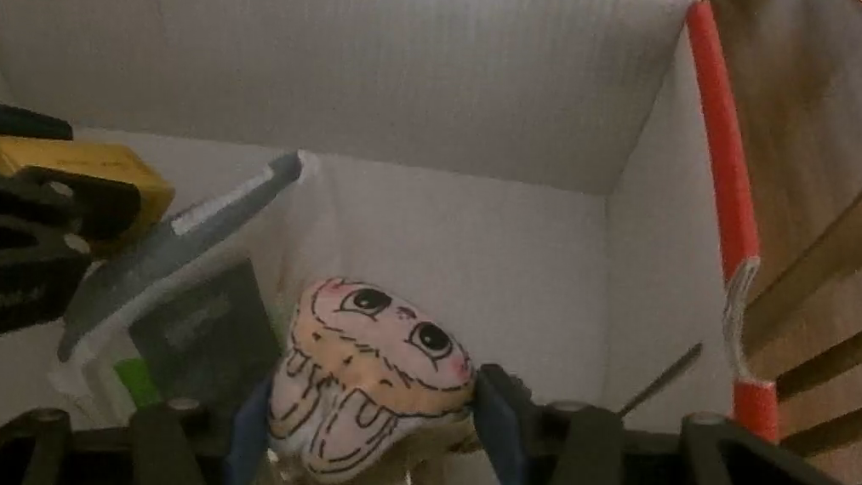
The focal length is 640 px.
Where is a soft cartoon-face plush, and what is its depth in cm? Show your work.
Pixel: (368, 369)
Opposite edges: (281, 362), (466, 420)
Size in the image = sqrt((466 - 281)**2 + (420 - 362)**2) = 194 px
Physical size ~ 4.3 cm
Distance from the camera = focal length * physical size / size in the image = 640 * 4.3 / 194 = 14.2 cm
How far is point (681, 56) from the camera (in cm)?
17.5
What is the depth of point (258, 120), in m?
0.26
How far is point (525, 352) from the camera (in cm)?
22.3
